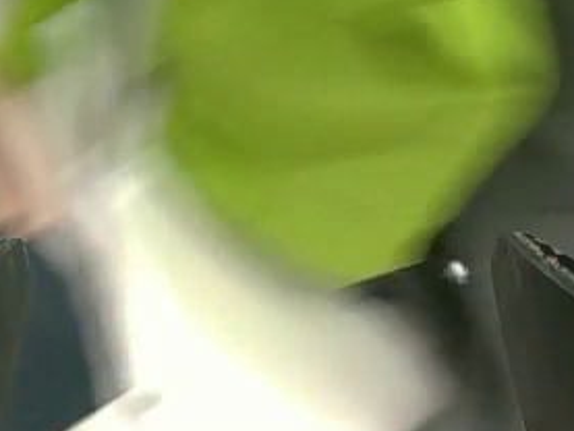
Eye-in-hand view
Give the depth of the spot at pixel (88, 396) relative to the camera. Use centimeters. 41.5 centimeters
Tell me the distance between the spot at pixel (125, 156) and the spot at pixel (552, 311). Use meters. 0.492 meters
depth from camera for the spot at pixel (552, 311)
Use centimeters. 12.2 centimeters
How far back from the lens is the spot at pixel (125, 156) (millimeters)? 584 millimeters
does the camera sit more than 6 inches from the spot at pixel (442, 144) yes
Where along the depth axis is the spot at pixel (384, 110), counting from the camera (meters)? 0.367 meters
